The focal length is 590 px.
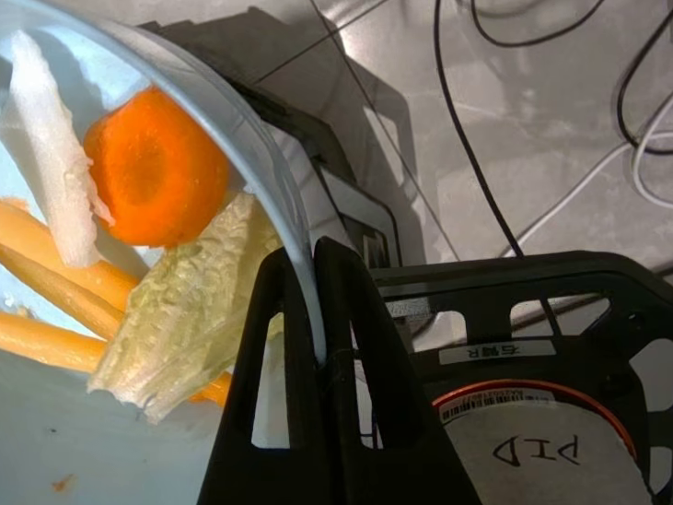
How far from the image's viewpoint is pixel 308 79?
0.79 m

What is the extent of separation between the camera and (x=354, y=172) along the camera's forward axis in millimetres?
861

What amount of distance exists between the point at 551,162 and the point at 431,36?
243mm

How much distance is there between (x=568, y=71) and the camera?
785 millimetres

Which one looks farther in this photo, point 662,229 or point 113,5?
point 662,229

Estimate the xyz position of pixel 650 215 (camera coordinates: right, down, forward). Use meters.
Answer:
(0.438, -0.051, 0.890)

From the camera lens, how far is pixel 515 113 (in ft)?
2.67

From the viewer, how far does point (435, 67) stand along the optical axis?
78.4cm

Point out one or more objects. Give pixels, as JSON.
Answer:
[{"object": "scraps", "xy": [149, 176]}]

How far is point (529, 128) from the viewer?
0.82m

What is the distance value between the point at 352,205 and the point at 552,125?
337 mm

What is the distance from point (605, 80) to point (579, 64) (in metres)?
0.04

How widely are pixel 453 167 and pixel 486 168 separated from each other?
4.5 cm

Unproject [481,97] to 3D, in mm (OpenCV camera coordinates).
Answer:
(185, -199, 803)

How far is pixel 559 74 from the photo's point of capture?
2.581 feet

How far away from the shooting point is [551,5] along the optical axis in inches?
29.30
